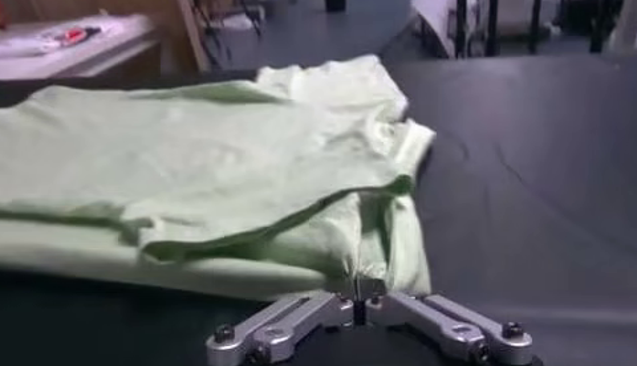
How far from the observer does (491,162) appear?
349 millimetres

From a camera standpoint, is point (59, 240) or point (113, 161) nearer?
point (59, 240)

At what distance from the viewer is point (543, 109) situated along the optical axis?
1.372 feet

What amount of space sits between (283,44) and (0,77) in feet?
11.10

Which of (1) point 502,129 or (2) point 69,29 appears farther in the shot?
(2) point 69,29

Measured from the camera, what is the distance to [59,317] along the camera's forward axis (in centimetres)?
26.8

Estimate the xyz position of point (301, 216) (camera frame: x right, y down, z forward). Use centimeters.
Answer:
(-1.0, 2.0, 26.7)

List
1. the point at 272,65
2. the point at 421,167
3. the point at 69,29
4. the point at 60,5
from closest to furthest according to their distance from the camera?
the point at 421,167, the point at 69,29, the point at 60,5, the point at 272,65

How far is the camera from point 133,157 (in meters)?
0.41

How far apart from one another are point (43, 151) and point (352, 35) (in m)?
3.83

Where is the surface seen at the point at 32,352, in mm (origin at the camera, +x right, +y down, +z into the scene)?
(-160, 95, 249)

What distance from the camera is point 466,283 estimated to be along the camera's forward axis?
247 millimetres

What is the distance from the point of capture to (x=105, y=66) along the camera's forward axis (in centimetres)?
101.3

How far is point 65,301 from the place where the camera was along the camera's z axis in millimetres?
279

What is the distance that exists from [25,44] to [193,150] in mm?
807

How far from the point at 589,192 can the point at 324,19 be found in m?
4.73

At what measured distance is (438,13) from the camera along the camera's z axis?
3.02 meters

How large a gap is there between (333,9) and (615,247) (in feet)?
17.07

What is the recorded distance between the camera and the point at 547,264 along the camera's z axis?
250mm

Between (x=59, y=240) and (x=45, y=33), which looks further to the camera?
(x=45, y=33)

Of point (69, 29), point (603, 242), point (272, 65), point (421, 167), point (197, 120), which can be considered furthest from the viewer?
point (272, 65)

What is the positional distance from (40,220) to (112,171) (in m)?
0.07

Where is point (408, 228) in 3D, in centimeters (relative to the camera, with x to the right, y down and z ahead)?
(5.4, 2.7, 26.2)
